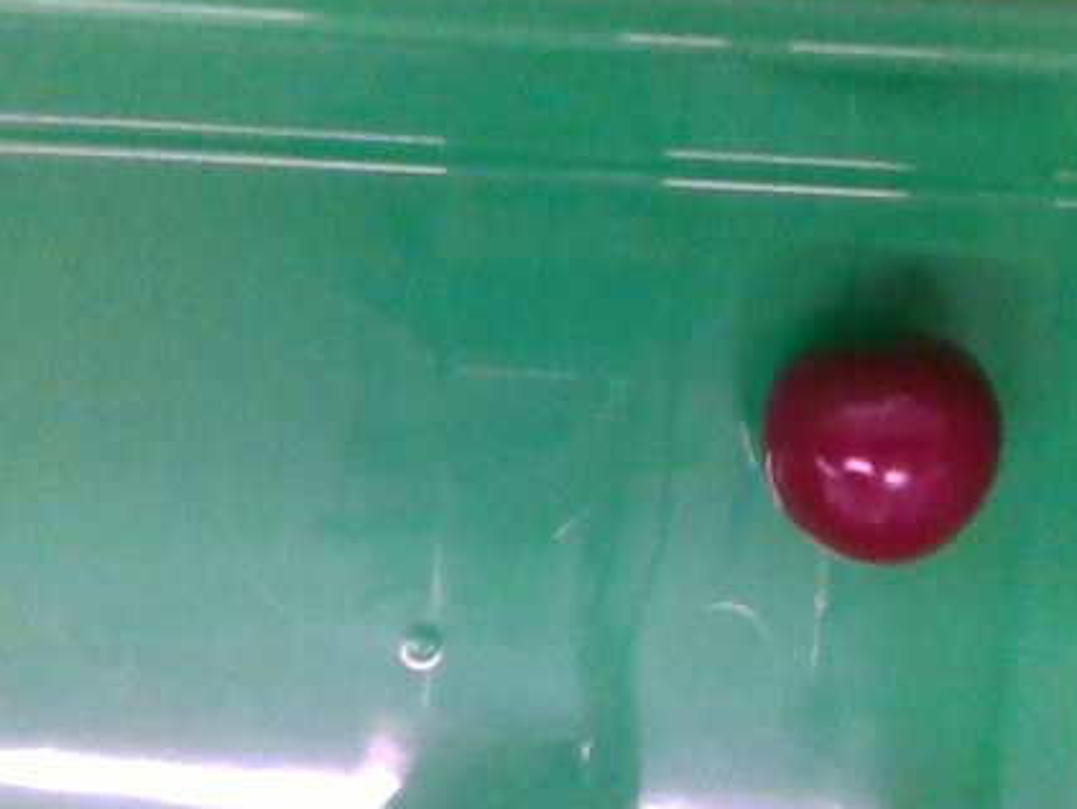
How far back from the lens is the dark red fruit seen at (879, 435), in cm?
33.0 cm.
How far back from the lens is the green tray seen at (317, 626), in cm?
37.5 cm.
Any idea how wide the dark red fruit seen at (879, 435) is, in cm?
5.0 cm.
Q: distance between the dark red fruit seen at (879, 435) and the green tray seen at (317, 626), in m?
0.143 m.
